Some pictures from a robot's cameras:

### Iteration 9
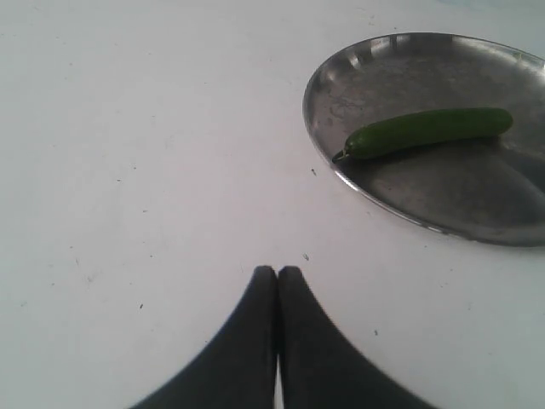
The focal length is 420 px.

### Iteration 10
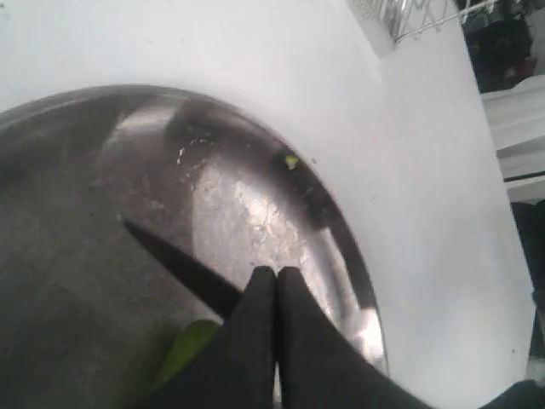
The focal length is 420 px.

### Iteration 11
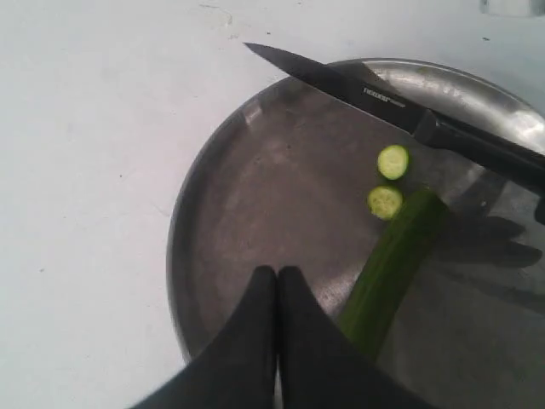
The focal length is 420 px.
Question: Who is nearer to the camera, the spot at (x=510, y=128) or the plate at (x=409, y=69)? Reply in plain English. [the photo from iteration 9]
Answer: When the spot at (x=510, y=128) and the plate at (x=409, y=69) are compared by distance to the camera, the closer is the spot at (x=510, y=128).

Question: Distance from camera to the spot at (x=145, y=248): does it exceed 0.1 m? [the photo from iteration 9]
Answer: Yes

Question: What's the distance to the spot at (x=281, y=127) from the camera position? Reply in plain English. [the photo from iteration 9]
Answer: Relative to the camera, the spot at (x=281, y=127) sits at a depth of 0.301 m.

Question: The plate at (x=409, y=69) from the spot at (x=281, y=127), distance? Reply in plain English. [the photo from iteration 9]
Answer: The vector from the plate at (x=409, y=69) to the spot at (x=281, y=127) has a length of 0.141 m.

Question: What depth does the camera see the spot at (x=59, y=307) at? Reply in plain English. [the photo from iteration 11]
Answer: The camera's distance to the spot at (x=59, y=307) comes out to 0.241 m.

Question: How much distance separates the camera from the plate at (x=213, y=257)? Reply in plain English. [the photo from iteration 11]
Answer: The plate at (x=213, y=257) appears at a camera distance of 0.252 m.

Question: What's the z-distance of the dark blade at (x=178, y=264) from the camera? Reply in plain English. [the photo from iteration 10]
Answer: The picture puts the dark blade at (x=178, y=264) at a depth of 0.174 m.

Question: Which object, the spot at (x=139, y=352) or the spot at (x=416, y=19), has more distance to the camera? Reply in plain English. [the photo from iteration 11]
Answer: Of the spot at (x=139, y=352) and the spot at (x=416, y=19), the one sitting further away is the spot at (x=416, y=19).

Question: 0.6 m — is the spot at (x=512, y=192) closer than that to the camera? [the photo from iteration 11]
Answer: Yes

